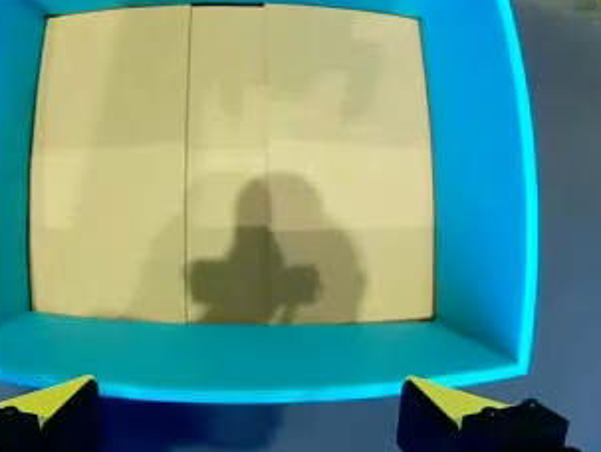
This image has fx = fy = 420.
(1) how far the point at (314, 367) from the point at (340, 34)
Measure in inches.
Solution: 10.9 inches.
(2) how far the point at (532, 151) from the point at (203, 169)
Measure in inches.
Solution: 9.7 inches.
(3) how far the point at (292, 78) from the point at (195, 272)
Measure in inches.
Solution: 7.2 inches.
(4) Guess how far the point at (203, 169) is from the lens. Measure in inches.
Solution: 13.1 inches.
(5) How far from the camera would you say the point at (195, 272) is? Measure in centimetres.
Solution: 33.2 centimetres.
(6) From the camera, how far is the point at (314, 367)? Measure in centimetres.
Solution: 23.8 centimetres.
